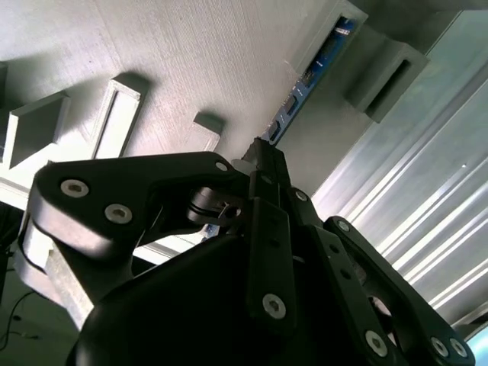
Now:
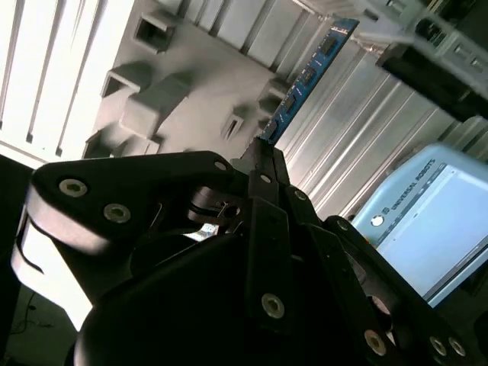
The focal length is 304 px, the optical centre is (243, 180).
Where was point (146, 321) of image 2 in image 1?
on the gripper
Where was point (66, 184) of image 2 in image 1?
on the gripper
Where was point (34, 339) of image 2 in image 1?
[21, 351]
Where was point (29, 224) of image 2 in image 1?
on the gripper
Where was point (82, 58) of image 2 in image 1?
out of view
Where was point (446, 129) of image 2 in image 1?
out of view
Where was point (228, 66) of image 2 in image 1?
out of view
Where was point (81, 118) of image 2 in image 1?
out of view
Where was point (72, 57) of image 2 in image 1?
out of view
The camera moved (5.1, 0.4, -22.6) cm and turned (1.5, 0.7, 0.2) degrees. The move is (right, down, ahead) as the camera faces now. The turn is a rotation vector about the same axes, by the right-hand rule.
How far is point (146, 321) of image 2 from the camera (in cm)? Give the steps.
In image 1: it moves with the camera, so can't triangulate
Depth ≈ 5.8 cm
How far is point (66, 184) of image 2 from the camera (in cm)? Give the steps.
In image 1: it moves with the camera, so can't triangulate
Depth ≈ 7.5 cm
